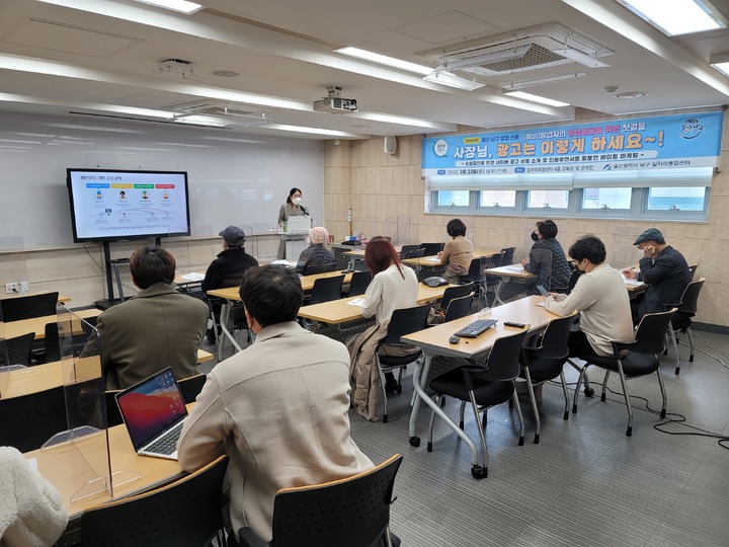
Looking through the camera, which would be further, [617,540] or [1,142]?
[1,142]

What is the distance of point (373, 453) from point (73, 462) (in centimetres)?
198

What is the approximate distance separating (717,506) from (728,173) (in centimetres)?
471

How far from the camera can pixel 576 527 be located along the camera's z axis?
8.20ft

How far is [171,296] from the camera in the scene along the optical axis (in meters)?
2.51

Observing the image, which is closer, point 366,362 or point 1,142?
point 366,362

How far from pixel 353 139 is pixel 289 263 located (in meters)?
4.31

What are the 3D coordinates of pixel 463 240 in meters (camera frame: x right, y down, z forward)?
(1.23, -0.41, 6.19)

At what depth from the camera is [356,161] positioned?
10.1 m

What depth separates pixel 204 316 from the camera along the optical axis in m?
2.57

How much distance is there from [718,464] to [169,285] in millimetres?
3489

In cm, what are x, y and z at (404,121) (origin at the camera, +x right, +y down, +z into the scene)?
(62, -235, 766)

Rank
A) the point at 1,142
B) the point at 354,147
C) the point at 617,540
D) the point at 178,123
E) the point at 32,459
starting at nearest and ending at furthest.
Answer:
1. the point at 32,459
2. the point at 617,540
3. the point at 1,142
4. the point at 178,123
5. the point at 354,147

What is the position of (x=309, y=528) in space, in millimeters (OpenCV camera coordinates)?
(-157, 726, 1414)

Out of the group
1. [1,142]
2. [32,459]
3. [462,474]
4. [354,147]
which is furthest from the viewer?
[354,147]

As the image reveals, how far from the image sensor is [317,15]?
307 cm

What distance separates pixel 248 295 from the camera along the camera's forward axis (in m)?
1.62

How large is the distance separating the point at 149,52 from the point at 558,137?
569 cm

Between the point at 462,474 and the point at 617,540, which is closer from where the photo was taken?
the point at 617,540

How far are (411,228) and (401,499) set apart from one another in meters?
7.01

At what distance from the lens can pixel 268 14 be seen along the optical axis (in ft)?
10.0

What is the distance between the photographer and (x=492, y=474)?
2.97m

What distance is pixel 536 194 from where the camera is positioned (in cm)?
785
